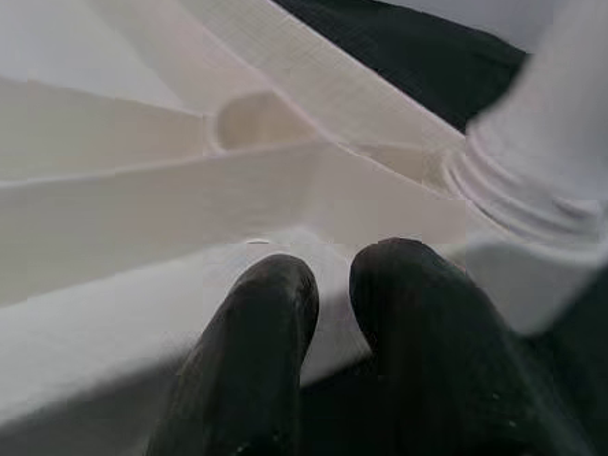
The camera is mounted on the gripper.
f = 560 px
Hey, which is nearer the camera, the surface at 63,295 or the surface at 170,410?
(A) the surface at 63,295 (B) the surface at 170,410
-> B
Hey, which is nearer the camera, the surface at 364,281 or the surface at 156,436?
(A) the surface at 156,436 (B) the surface at 364,281
-> A
Hey, which is nearer the camera, the surface at 378,273 or the surface at 433,347?
(A) the surface at 378,273 (B) the surface at 433,347
-> B
how far away is the surface at 43,410 from the camera in this shot
(A) 192 mm (B) 414 mm (C) 89 mm
-> C
Calculate the distance from the surface at 378,273 to the surface at 433,347.
(A) 12 mm (B) 4 mm (C) 22 mm (D) 7 mm
-> C
